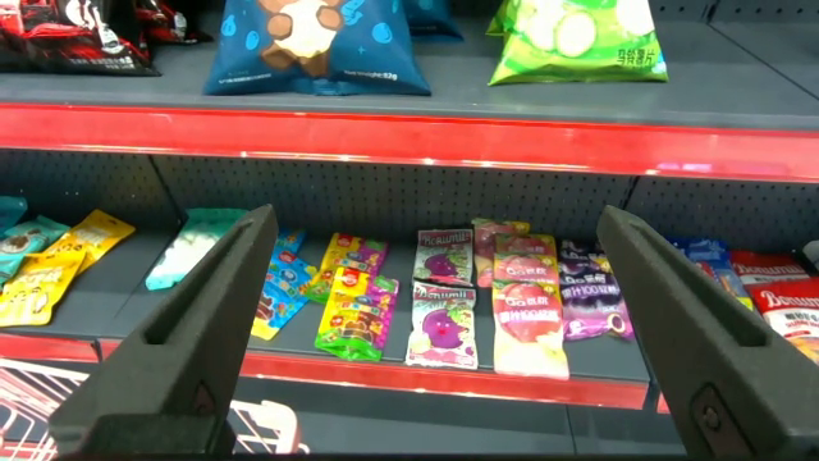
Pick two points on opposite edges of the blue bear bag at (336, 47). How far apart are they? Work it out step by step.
Real size: about 17.2 cm
Endpoints: (219, 47), (411, 47)
Apparent size = 411 - 219 = 192 px
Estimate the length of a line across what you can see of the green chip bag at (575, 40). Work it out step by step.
Real size: about 14.0 cm
Endpoints: (506, 42), (657, 39)
Apparent size = sqrt((657 - 506)^2 + (42 - 39)^2) = 151 px
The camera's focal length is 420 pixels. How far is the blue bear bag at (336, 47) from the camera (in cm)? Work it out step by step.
Distance from the camera = focal length * real size / apparent size = 420 * 17.2 / 192 = 37.6 cm
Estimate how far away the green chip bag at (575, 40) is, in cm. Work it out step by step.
Distance from the camera = focal length * real size / apparent size = 420 * 14.0 / 151 = 38.9 cm
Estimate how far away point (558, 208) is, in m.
0.812
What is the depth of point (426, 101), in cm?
38.2
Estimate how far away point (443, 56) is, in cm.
47.5
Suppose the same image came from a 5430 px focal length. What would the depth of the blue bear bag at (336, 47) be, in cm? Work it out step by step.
Distance from the camera = focal length * real size / apparent size = 5430 * 17.2 / 192 = 486.4 cm
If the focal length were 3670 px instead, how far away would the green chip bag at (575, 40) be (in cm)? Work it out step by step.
Distance from the camera = focal length * real size / apparent size = 3670 * 14.0 / 151 = 340.3 cm
